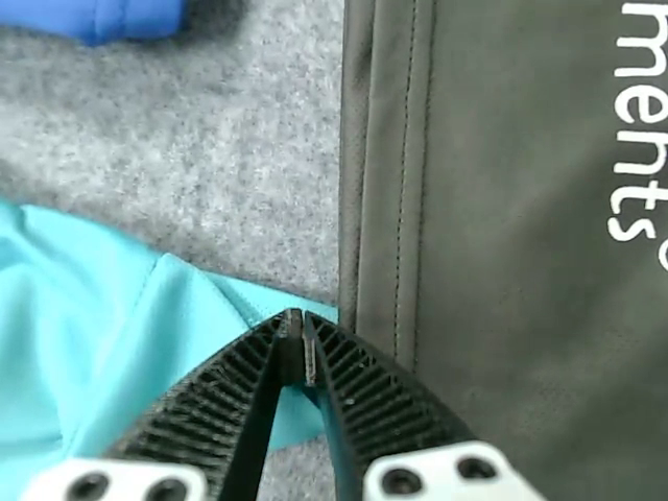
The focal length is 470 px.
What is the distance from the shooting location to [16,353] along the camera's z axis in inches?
4.95

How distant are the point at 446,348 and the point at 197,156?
89mm

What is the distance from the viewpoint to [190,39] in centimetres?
14.2

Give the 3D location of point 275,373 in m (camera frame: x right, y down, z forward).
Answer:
(-0.011, 0.029, 0.107)

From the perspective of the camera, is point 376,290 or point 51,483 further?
point 376,290

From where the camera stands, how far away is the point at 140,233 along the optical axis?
5.50 inches

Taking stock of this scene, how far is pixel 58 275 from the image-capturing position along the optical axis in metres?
0.127

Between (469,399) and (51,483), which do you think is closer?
(51,483)

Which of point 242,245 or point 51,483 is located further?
point 242,245

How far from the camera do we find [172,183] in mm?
140

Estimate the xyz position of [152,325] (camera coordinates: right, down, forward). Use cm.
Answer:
(-4.3, 2.1, 12.1)

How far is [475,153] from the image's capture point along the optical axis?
0.427 ft

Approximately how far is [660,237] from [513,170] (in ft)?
0.136

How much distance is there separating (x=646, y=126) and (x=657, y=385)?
6.7cm

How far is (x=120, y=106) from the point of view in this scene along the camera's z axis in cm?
14.2

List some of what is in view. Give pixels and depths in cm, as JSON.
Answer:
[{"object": "teal shirt", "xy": [93, 313], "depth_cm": 12.5}]

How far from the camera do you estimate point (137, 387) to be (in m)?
0.120

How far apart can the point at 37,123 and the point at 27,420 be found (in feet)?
0.280
